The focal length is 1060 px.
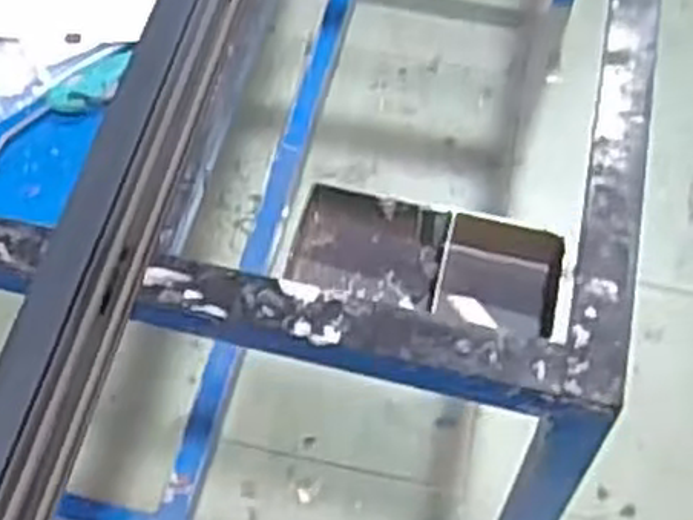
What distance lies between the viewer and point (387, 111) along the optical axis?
1.853 m

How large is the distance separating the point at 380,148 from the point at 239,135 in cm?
24.6

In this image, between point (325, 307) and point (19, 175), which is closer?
point (325, 307)

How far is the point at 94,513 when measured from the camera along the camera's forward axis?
4.289 ft

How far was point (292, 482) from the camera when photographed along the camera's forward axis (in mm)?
1528

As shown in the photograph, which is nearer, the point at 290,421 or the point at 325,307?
the point at 325,307

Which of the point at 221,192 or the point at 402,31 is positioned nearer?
the point at 221,192

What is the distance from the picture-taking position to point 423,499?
153.0cm

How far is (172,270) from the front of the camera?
76.8 centimetres

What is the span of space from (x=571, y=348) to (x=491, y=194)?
1.052 m

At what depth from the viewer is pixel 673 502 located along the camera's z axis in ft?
4.976

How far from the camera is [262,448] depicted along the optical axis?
1535 millimetres

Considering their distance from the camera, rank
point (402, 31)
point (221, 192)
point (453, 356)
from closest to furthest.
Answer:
point (453, 356), point (221, 192), point (402, 31)

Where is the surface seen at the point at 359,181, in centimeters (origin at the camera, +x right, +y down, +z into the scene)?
(2.1, -13.4, 180.1)

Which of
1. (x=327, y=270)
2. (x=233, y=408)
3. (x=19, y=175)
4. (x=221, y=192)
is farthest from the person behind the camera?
(x=221, y=192)

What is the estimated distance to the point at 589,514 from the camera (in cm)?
151.3

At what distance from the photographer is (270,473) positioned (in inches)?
60.11

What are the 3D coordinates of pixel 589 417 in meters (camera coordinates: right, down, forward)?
(0.166, 0.108, 0.747)

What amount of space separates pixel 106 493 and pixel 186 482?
0.948 ft

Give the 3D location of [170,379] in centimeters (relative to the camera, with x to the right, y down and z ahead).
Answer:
(-26.4, 17.9, 158.5)

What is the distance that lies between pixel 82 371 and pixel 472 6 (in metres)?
1.507

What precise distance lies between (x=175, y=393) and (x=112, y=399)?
0.102 meters

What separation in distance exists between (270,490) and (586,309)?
0.853 m
